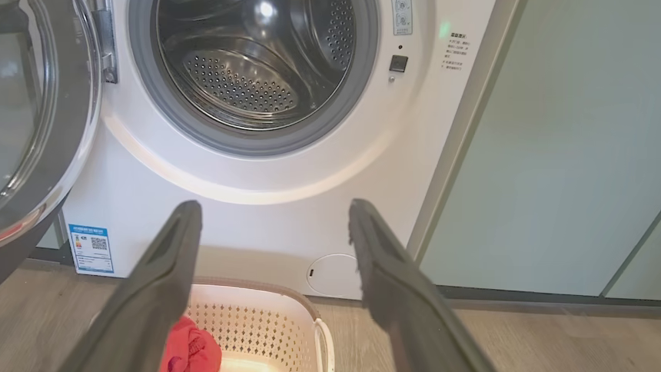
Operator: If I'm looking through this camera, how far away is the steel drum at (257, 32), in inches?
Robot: Around 19.4 inches
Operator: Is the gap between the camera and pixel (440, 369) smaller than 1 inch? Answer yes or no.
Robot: No
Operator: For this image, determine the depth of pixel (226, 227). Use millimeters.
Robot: Around 637 millimeters
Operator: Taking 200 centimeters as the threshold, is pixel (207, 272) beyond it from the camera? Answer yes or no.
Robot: No
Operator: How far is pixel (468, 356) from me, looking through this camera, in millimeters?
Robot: Around 66 millimeters
